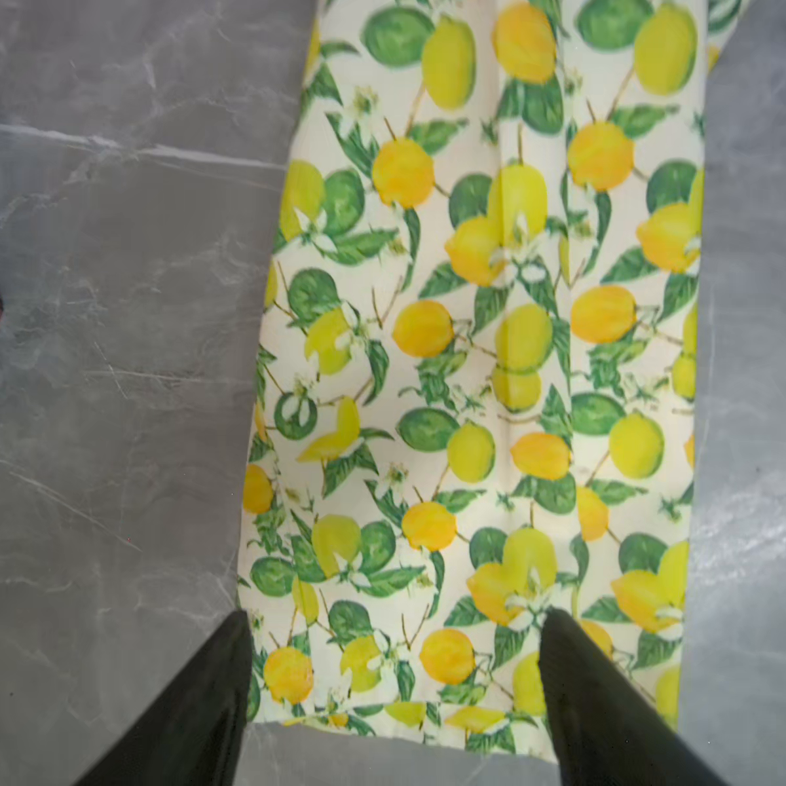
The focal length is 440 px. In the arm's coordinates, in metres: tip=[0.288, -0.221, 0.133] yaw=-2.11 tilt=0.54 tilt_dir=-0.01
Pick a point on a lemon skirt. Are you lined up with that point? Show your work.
Lemon skirt: pixel (469, 476)
Where the gripper would land: (461, 514)
Offset right in the image ≈ 0.004 m
Offset up in the image ≈ 0.016 m
Image right, in the arm's axes = (cos(yaw), sin(yaw)) = (cos(-2.11), sin(-2.11)) = (-0.513, -0.858)
Image up, in the arm's axes = (-sin(yaw), cos(yaw)) = (0.858, -0.513)
Move = offset right · image right + offset up · image up = 0.004 · (-0.513, -0.858) + 0.016 · (0.858, -0.513) = (0.012, -0.012) m
New position = tip + move = (0.288, -0.221) + (0.012, -0.012) = (0.300, -0.233) m
Distance to move = √(0.012² + (-0.012)²) = 0.017 m
Lined up (within 0.02 m)? 0.017 < 0.02, so yes
